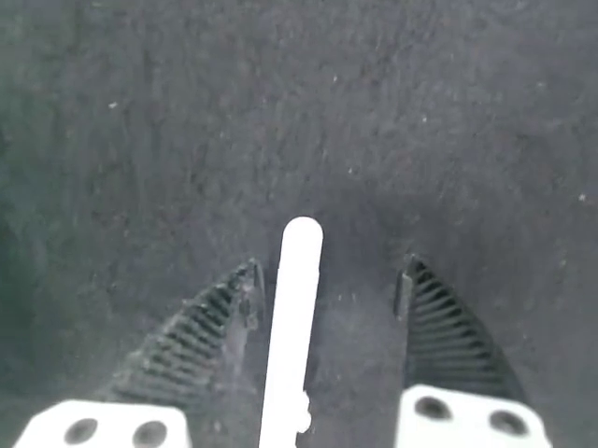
**Question:** Along the viewing direction, how far away is the white pen at column 294, row 299? Report lengths in meters. Round it.
**Answer:** 0.13

**Question:** Along the viewing direction, how far away is the surface at column 169, row 146? Report lengths in meters. Round it.
**Answer:** 0.12

**Question:** Along the viewing direction, how far away is the surface at column 192, row 218? Report lengths in meters. Round it.
**Answer:** 0.13

**Question:** Along the viewing direction, how far away is the surface at column 48, row 143? Report lengths in meters. Round it.
**Answer:** 0.12

